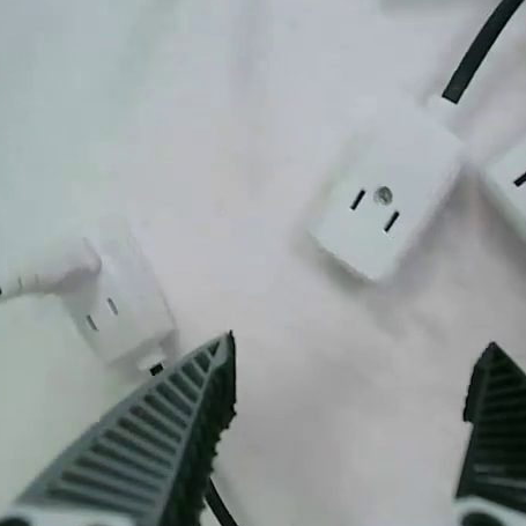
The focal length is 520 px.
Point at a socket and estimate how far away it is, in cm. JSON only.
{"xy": [118, 310], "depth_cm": 19.2}
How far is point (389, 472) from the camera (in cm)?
18.6
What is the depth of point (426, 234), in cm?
17.5
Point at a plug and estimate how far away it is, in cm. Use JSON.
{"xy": [375, 212], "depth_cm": 16.2}
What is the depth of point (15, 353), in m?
0.237
